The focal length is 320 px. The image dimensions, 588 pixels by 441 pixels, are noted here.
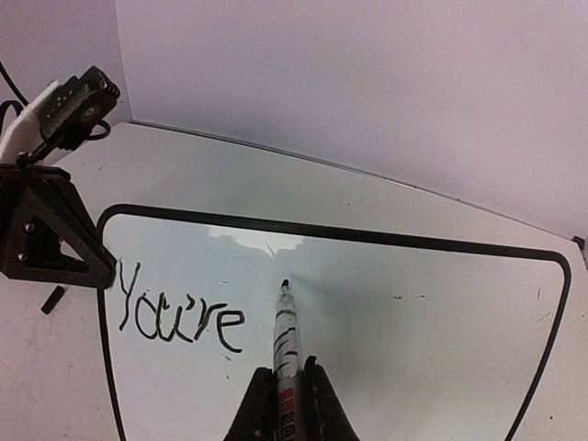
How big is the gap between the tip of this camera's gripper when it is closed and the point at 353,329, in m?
0.069

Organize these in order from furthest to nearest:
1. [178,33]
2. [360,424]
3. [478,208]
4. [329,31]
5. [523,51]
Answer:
[178,33] > [478,208] > [329,31] > [523,51] > [360,424]

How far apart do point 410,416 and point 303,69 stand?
558mm

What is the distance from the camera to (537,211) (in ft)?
1.594

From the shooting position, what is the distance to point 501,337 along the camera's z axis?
145 millimetres

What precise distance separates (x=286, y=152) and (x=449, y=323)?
573mm

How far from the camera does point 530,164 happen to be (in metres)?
0.446

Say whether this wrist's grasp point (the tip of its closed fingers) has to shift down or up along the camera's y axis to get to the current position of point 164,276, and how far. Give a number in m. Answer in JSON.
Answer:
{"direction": "up", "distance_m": 0.022}

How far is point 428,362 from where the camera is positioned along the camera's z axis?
152 mm

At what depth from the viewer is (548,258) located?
0.451 feet

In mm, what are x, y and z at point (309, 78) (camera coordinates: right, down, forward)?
(41, -269, 550)

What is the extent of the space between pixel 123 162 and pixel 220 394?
56.3 cm

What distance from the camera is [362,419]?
0.160 meters

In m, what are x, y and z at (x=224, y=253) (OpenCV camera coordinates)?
(-0.032, 0.015, 0.158)

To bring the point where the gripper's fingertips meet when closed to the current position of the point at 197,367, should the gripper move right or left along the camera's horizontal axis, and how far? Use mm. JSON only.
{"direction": "left", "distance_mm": 56}

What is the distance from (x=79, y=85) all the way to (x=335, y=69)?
46.7 cm

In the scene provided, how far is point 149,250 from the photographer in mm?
164

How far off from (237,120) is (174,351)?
59.6cm

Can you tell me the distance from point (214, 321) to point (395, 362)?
3.99 inches

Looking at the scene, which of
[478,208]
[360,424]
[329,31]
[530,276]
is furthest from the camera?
[478,208]

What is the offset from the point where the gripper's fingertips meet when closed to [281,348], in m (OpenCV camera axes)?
(-0.004, -0.008, 0.008)

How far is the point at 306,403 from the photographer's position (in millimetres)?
71

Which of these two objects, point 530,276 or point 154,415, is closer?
point 530,276

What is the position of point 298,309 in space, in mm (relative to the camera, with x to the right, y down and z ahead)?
(5, 44, 157)

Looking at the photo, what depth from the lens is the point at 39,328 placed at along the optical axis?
0.293 metres

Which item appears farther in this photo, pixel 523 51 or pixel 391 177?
pixel 391 177

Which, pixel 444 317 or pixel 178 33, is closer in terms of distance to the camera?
pixel 444 317
